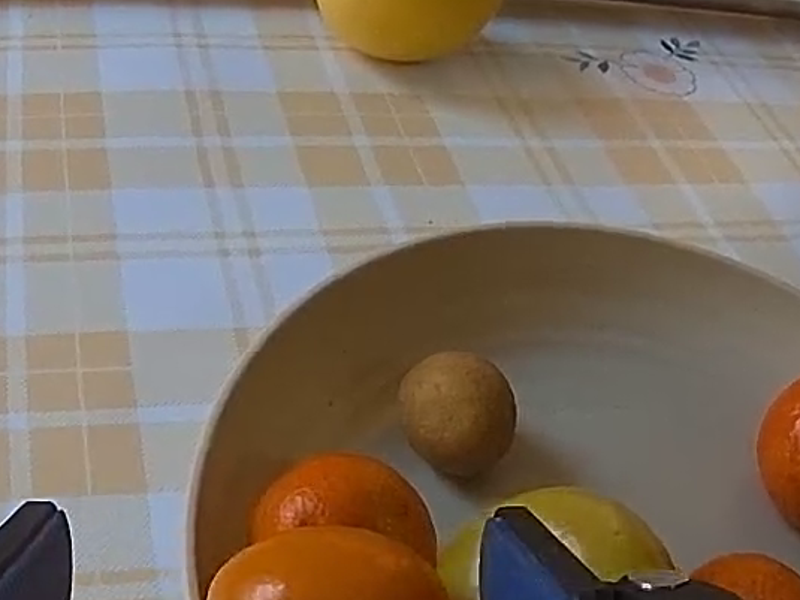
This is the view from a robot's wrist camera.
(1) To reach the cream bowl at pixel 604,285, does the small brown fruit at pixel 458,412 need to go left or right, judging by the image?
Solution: Right
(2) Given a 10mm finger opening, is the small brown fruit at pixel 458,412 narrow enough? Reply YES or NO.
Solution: NO
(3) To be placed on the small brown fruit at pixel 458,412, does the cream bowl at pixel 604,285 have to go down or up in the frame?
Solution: Down
